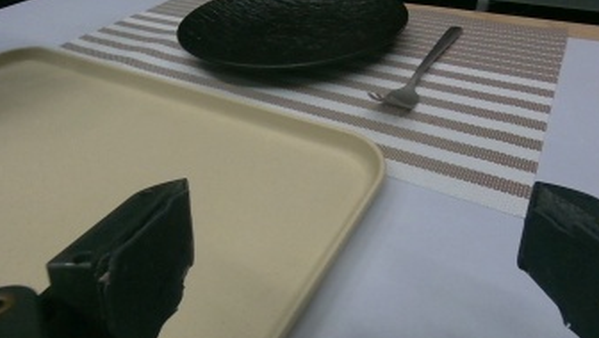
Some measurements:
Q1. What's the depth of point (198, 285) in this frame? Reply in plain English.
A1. The distance between the lens and point (198, 285) is 172 millimeters.

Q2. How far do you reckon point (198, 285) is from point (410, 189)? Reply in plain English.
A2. Taking depth into account, point (198, 285) and point (410, 189) are 118 millimeters apart.

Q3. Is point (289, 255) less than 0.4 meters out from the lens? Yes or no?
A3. Yes

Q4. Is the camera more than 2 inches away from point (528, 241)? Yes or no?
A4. Yes

